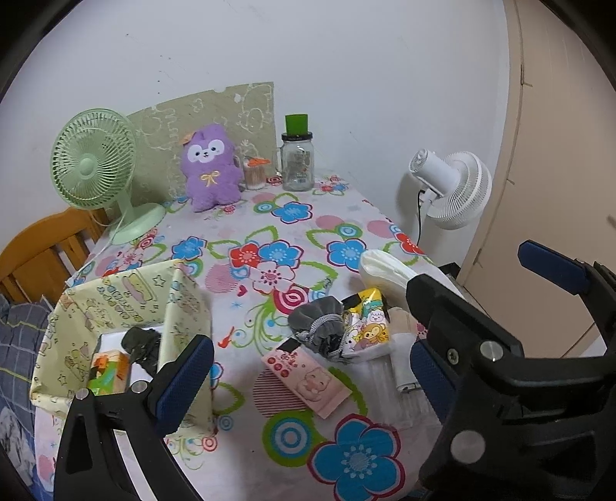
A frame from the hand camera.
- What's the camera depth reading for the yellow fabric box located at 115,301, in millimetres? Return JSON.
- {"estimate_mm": 210}
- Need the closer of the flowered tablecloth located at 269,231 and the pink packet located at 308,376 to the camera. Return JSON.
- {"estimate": "pink packet"}
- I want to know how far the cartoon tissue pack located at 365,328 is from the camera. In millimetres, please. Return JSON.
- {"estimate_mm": 228}
